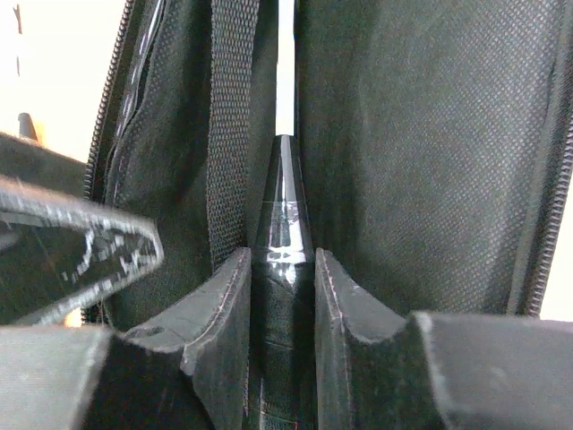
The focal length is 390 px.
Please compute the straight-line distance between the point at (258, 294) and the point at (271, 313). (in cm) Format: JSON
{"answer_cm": 0.8}
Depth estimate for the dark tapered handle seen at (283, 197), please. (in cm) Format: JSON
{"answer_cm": 14.0}
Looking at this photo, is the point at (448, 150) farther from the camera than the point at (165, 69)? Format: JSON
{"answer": true}
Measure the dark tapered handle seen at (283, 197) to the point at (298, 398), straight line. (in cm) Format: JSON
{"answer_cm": 6.9}
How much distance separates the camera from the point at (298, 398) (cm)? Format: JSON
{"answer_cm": 12.8}
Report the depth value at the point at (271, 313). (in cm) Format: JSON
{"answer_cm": 12.9}
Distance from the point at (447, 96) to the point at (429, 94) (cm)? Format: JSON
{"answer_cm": 0.8}
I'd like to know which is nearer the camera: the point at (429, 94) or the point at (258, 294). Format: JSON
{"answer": "point at (258, 294)"}
